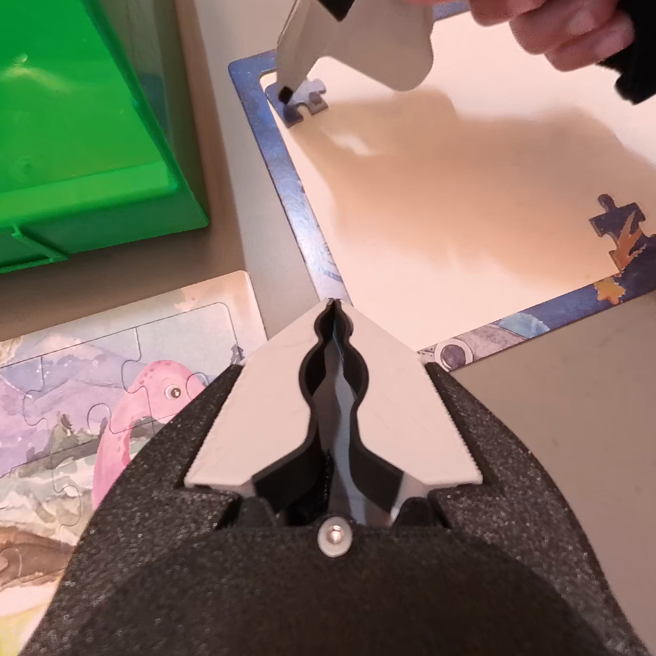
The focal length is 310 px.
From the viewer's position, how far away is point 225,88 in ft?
0.628

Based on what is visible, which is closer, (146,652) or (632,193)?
(146,652)

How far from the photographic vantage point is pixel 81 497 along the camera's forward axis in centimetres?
13.9

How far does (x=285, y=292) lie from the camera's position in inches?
6.28

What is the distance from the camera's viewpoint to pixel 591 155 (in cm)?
17.0

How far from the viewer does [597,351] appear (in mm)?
145

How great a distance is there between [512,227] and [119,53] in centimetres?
17.1

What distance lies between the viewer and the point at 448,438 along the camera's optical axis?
0.071 metres

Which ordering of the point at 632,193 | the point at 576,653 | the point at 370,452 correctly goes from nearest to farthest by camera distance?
1. the point at 576,653
2. the point at 370,452
3. the point at 632,193

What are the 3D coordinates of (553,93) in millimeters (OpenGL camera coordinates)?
(133, 137, -181)

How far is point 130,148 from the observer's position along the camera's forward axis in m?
0.182

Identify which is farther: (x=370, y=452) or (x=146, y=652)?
(x=370, y=452)

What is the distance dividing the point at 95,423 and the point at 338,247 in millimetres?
143

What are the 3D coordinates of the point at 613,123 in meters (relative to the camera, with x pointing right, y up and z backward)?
(0.164, 0.117, -0.175)

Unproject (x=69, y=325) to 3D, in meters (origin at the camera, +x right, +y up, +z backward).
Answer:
(-0.126, 0.000, -0.159)

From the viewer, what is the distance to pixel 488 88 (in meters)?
0.184

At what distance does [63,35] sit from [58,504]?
26.8 cm

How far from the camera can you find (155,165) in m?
0.120

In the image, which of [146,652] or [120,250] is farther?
[120,250]

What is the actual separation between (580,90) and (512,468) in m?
0.233

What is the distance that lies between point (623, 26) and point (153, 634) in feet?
0.716

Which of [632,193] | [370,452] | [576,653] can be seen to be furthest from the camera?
[632,193]

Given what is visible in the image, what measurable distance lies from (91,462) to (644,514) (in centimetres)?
24.5
